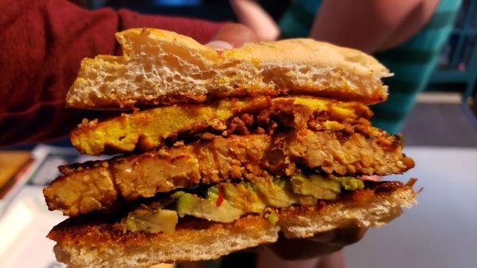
Tell me the distance between the toasted bun seen at (222, 71) and the breaded patty seen at (221, 167). Answer in centimetres. -> Around 3.0 cm
What's the depth of the toasted bun seen at (222, 71) in this frame in centimetres? -> Around 18.0 cm
In this picture, how far from the camera is the surface at (363, 25) in centimetres? -> Around 25.1 cm
Along the viewing direction, how far away is the breaded patty seen at (221, 167) in centimetres? -> Around 18.2 cm
How far is the surface at (6, 106) from where the picture was taken in centimetres? -> Around 23.5 cm
distance the surface at (301, 86) and the surface at (69, 28)
Answer in centimetres. -> Around 11.7 cm
Order the surface at (69, 28) and the surface at (301, 86) by distance to the camera: which is closest? -> The surface at (301, 86)
Roughly how far is the surface at (363, 25) from the surface at (6, 106) in the actual scene in centimetres? -> Around 15.3 cm
